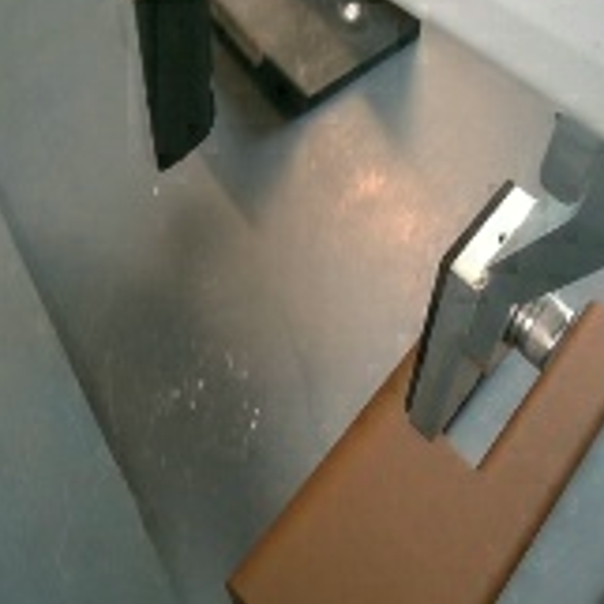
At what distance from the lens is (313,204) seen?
10.81 inches

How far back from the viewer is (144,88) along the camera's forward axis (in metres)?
0.160

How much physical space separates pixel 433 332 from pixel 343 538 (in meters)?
0.078

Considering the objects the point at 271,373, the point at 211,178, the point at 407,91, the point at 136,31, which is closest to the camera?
the point at 136,31

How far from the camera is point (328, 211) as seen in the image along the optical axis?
273 mm

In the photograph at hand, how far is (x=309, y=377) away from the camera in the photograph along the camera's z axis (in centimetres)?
23.3

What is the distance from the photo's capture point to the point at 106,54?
32.5 centimetres

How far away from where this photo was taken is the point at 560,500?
0.692 ft

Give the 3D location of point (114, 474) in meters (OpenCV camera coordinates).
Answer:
(-0.066, 0.045, 0.198)

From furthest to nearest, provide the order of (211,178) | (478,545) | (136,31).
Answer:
(211,178) > (478,545) > (136,31)

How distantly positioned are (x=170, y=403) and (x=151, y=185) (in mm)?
91

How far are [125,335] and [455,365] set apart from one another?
6.21 inches

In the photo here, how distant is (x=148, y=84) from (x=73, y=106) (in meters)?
0.168

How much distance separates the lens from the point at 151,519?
0.204m

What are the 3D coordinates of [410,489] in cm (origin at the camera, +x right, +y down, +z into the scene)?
(3.5, 4.5, 18.7)

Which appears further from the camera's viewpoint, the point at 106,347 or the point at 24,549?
the point at 106,347

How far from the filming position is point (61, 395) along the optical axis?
20.7cm

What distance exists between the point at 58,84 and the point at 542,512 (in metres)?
0.279

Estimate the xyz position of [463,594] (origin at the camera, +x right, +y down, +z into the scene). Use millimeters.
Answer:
(48, 65, 171)

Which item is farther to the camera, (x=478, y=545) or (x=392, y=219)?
(x=392, y=219)

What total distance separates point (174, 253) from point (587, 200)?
0.197m

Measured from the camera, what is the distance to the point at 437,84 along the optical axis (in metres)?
0.314

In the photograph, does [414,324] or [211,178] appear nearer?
[414,324]
